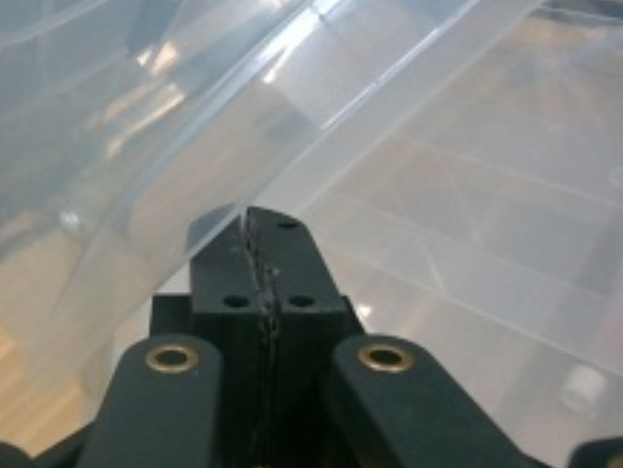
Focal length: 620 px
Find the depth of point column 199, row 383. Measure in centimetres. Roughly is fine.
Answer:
Around 7cm
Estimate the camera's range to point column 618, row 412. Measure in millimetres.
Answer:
Around 318mm
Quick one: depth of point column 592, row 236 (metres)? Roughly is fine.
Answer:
Around 0.40m
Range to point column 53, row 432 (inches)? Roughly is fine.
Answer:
Around 12in
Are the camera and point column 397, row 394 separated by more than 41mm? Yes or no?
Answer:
Yes
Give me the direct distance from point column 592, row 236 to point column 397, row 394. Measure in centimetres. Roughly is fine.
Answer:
Around 36cm
